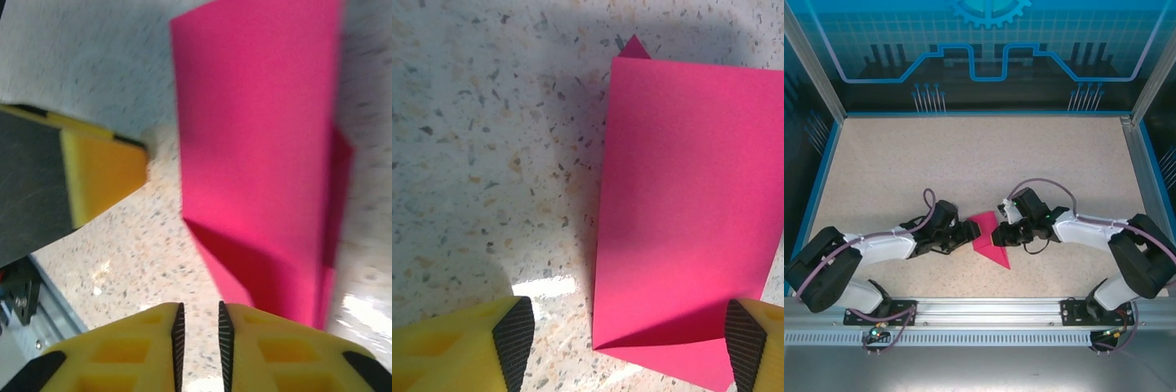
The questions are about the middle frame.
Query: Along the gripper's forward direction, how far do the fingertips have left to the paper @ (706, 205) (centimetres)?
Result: 3.5 cm.
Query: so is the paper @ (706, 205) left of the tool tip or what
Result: No
